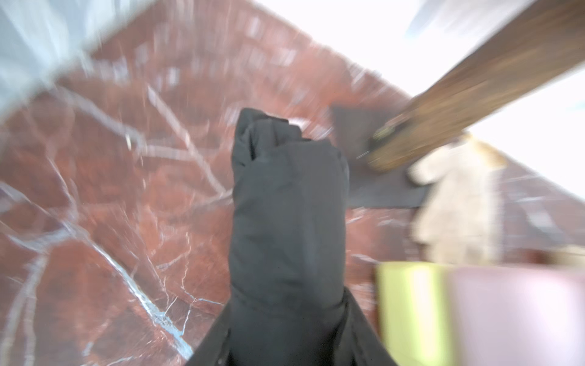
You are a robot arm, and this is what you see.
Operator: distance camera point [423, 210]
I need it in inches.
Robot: 11.1 in
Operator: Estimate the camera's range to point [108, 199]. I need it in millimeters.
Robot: 190 mm
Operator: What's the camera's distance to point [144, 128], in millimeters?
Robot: 220 mm
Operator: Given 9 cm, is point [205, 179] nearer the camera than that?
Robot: No
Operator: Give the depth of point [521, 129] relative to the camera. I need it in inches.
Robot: 14.8 in
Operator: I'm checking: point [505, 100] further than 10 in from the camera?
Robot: No
